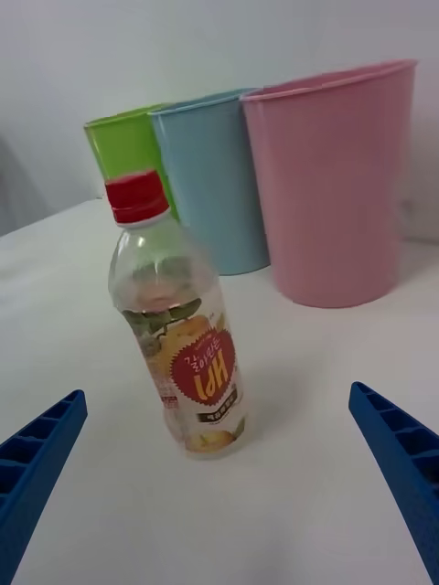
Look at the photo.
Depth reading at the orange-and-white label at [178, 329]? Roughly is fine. 211 millimetres
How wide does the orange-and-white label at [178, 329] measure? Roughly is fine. 59 millimetres
